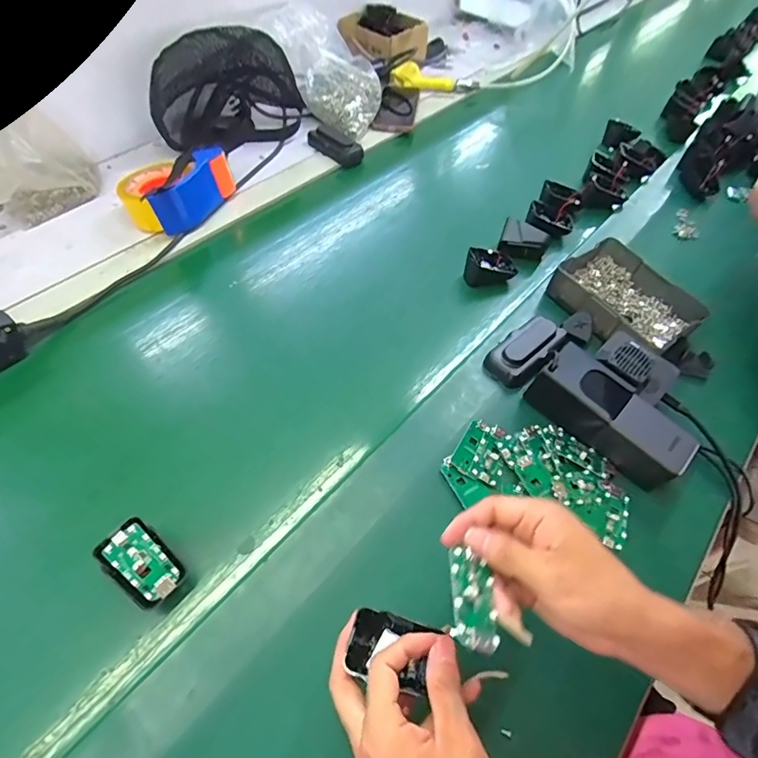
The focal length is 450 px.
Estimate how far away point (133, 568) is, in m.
0.354
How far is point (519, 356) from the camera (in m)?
0.512
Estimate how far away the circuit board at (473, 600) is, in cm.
28.6
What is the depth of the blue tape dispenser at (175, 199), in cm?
64.8
